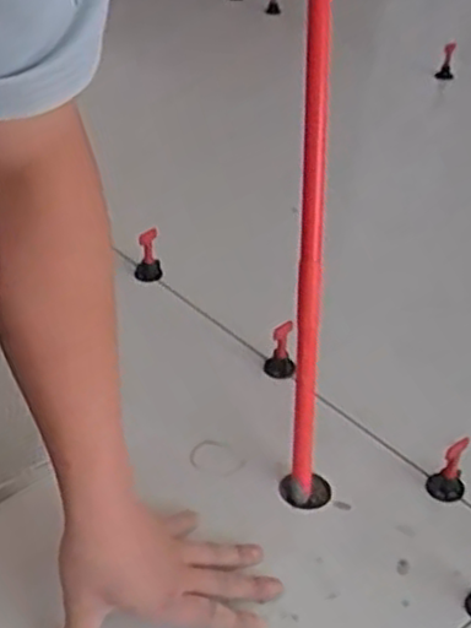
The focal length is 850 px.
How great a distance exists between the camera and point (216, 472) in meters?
0.705

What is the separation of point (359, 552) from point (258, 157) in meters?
1.083

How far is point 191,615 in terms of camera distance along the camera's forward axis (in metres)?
0.550

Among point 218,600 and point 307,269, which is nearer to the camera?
point 218,600

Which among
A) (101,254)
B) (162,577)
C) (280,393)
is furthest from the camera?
(280,393)

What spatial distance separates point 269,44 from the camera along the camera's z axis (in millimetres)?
1578

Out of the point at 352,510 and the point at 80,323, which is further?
the point at 352,510

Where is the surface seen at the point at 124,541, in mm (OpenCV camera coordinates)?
(-69, 141, 514)

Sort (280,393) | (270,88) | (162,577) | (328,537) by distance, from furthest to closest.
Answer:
(270,88) → (280,393) → (328,537) → (162,577)

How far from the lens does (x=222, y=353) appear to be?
2.718ft

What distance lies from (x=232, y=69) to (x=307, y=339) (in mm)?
1118

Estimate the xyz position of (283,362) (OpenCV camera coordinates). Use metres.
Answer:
(0.045, 0.045, 0.792)

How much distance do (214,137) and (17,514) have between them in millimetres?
1177

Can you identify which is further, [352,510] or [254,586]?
[352,510]

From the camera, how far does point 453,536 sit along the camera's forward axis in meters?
0.635

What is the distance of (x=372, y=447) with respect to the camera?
2.373 ft

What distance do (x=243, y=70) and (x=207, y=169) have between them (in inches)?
8.17

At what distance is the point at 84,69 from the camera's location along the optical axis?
0.363 m

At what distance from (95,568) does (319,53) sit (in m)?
0.373

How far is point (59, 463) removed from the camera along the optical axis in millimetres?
511

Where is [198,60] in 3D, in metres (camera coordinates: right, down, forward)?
(-0.075, -0.494, 1.725)

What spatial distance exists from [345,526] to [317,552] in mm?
34

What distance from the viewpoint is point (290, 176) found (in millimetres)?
1547
